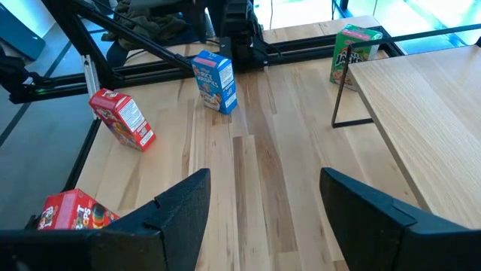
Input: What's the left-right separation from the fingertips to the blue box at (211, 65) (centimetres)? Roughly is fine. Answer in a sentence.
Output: The lateral move that lines the hand up with the blue box at (211, 65) is 7 centimetres to the left.
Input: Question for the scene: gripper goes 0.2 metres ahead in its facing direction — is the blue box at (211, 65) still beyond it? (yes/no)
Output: yes
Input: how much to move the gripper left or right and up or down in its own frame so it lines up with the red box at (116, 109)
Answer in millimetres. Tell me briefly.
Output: It's 235 millimetres to the left and 50 millimetres down.
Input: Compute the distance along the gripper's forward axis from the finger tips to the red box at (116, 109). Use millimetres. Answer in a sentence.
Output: The gripper's remaining advance to be level with the red box at (116, 109) is 314 millimetres.
